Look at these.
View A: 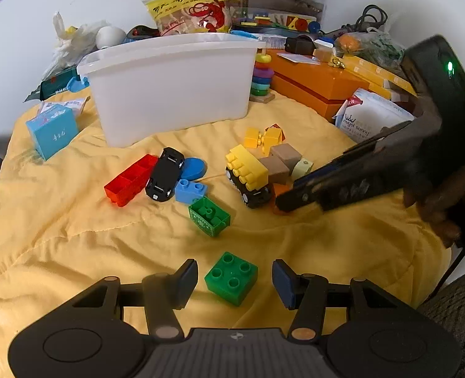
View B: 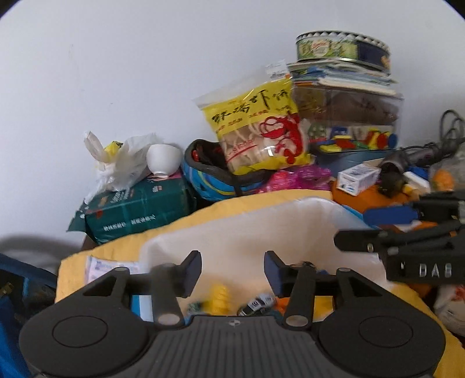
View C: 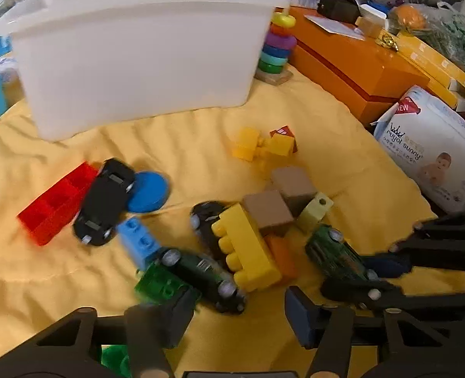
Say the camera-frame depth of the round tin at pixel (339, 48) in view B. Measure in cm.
31.5

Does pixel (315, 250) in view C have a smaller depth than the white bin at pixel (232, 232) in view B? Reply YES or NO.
YES

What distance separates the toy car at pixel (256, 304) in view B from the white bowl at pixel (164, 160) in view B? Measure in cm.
38.3

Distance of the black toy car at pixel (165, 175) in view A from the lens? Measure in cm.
23.8

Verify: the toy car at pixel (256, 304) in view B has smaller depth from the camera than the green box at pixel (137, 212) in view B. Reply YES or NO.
YES

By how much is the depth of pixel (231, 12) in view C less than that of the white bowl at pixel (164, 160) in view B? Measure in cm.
27.6

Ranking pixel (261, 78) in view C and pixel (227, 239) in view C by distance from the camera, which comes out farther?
pixel (261, 78) in view C

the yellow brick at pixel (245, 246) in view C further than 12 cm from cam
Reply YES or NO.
YES

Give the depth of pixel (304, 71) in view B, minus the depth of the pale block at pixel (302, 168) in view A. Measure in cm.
15.5

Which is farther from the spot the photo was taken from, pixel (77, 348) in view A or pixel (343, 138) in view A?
pixel (343, 138) in view A

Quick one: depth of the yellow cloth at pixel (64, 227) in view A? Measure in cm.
19.8

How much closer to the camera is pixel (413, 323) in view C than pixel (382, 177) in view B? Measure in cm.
28.9

